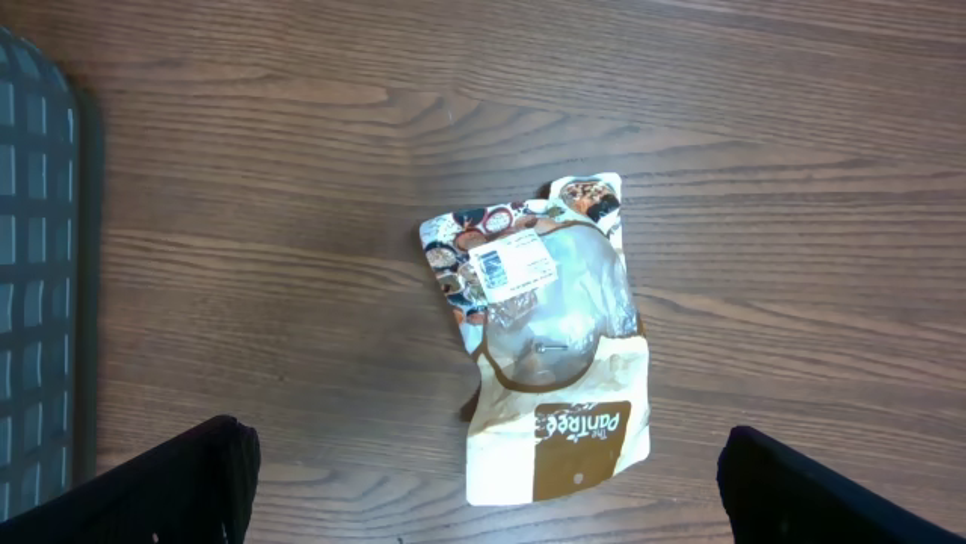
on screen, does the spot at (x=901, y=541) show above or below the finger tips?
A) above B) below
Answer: B
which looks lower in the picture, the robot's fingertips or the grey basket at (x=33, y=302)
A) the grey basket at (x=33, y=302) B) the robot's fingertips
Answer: B
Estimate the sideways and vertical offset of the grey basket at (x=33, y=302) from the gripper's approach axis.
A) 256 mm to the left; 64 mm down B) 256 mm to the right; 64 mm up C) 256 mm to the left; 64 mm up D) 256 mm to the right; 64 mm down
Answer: A
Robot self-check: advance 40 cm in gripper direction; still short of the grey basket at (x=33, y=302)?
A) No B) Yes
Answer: A
